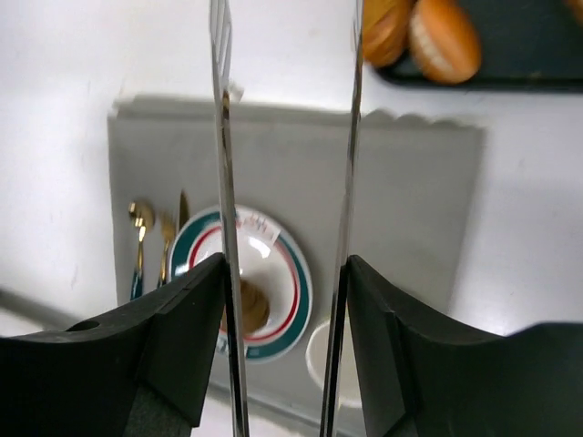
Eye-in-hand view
the black tray at (x=520, y=42) / the surface at (x=534, y=235) distance (centimeters): 17.9
the surface at (x=87, y=25) / the surface at (x=241, y=86) distance (centimeters): 26.2
the surface at (x=478, y=61) / the surface at (x=312, y=325) distance (centimeters): 32.5
the surface at (x=534, y=93) / the surface at (x=10, y=247) distance (centimeters): 81.8
distance from camera to the black tray at (x=520, y=42) (centimeters): 31.9
